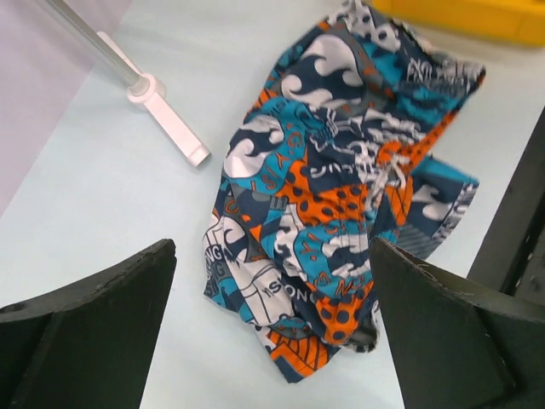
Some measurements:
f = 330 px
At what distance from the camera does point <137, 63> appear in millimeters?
582 mm
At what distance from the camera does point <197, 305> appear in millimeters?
427 mm
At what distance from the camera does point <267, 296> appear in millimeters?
355 mm
